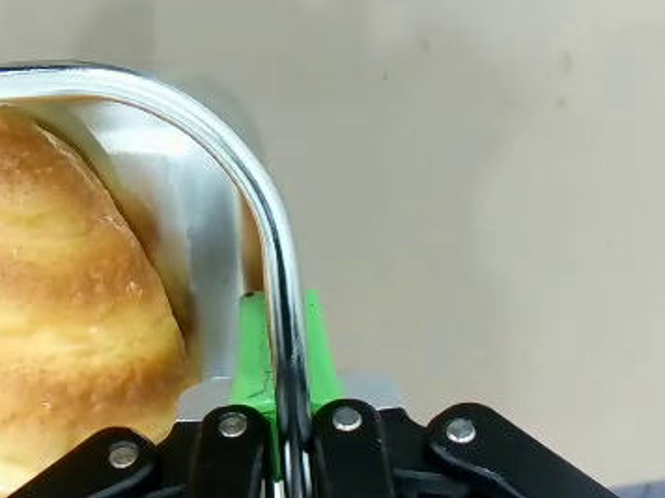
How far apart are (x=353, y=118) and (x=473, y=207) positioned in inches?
3.28

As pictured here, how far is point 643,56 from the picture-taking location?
1.125 feet

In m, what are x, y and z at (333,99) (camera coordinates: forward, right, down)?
(0.349, 0.001, -0.078)

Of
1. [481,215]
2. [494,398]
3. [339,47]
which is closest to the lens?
[339,47]

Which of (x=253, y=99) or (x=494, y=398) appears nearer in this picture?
(x=253, y=99)

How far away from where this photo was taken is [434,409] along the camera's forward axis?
0.41 meters

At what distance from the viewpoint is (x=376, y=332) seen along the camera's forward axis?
395 mm

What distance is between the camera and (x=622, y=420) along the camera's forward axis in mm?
423

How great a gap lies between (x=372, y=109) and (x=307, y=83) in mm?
37

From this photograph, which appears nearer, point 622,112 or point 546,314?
point 622,112

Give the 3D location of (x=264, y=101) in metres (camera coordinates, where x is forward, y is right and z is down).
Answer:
(0.349, -0.035, -0.077)

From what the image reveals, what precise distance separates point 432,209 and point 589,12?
140 millimetres

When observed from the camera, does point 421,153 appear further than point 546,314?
No

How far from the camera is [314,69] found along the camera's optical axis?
0.34 meters

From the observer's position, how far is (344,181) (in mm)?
364

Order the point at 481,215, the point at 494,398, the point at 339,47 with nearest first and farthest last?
1. the point at 339,47
2. the point at 481,215
3. the point at 494,398

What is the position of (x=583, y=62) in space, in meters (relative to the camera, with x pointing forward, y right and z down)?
(0.344, 0.139, -0.099)

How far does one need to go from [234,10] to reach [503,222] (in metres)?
0.19

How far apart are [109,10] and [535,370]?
326 millimetres

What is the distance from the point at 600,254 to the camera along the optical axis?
0.38 metres

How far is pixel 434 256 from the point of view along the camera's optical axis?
1.245 ft

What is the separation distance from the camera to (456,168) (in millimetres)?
363

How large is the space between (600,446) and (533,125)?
0.750 ft
